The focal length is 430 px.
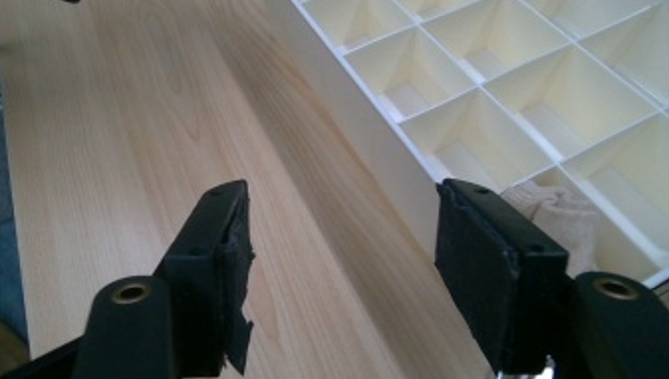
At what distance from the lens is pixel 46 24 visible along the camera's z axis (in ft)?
1.160

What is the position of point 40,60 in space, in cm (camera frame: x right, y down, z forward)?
(-23.8, -10.5, 33.2)

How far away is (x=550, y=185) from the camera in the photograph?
0.210 m

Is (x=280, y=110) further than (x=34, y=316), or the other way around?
(x=280, y=110)

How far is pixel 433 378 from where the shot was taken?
20.8 cm

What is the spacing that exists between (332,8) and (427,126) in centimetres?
11.3

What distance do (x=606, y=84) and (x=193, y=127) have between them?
0.248m

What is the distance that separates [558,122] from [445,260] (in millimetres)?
219

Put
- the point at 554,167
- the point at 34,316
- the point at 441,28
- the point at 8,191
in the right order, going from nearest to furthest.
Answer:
the point at 554,167 → the point at 34,316 → the point at 441,28 → the point at 8,191

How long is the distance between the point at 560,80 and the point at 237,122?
203mm

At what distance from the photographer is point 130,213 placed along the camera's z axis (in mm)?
259

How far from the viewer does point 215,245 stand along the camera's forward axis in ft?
0.236

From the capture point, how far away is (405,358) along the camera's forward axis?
21.3 centimetres

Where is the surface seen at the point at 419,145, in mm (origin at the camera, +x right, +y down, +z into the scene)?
(48, -25, 250)

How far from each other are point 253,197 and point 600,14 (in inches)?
10.09

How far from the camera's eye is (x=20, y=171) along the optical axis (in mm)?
278

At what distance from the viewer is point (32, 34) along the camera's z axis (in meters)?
0.347

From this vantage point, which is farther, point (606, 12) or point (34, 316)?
point (606, 12)

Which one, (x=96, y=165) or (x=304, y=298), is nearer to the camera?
(x=304, y=298)

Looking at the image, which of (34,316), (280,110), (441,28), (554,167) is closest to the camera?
(554,167)

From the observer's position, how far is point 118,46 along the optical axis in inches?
13.20

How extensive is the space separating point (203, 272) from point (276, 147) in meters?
0.215

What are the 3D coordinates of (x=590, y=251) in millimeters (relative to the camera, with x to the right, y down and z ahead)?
(103, 25, 181)
